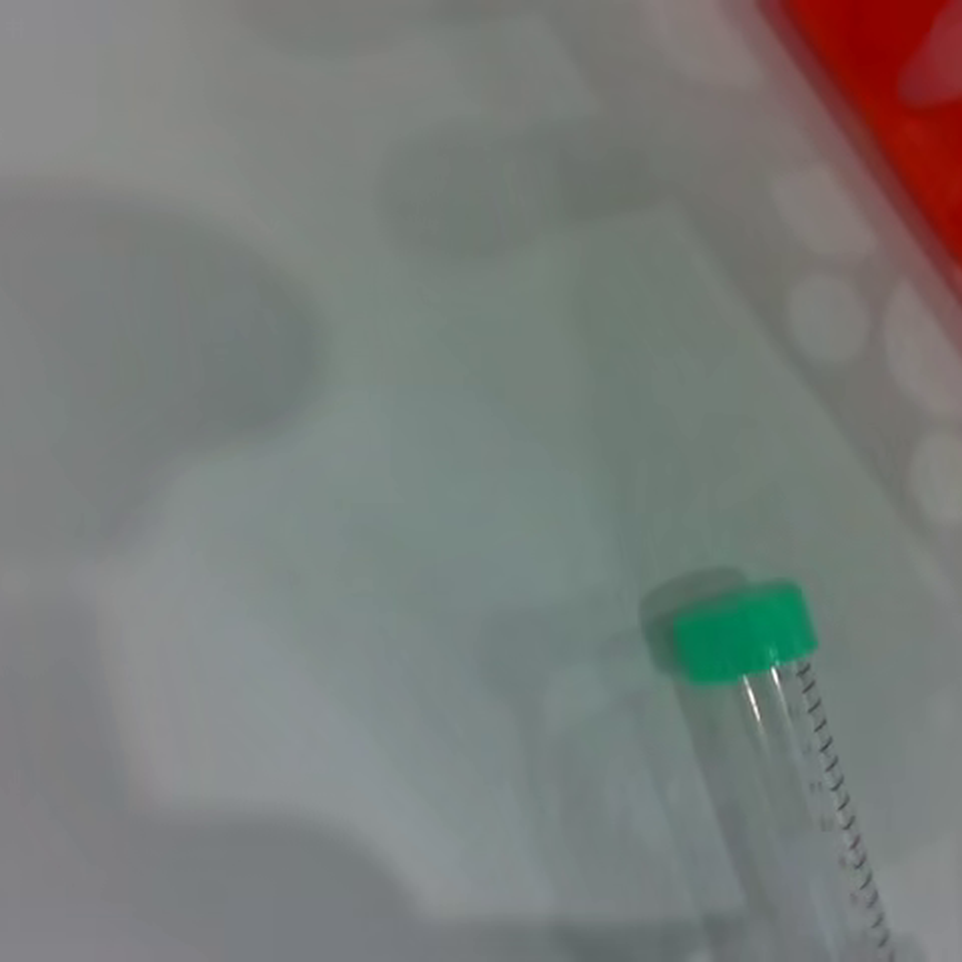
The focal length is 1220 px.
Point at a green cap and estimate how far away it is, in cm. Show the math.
Pixel: (754, 630)
Endpoints: (678, 654), (807, 611)
Apparent span = sqrt((807 - 678)**2 + (654 - 611)**2) = 136 px
Actual span ~ 2.1 cm
Depth = focal length * actual span / apparent span = 1220 * 2.1 / 136 = 18.8 cm
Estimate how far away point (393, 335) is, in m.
0.183
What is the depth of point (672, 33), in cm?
20.7
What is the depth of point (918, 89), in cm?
20.6
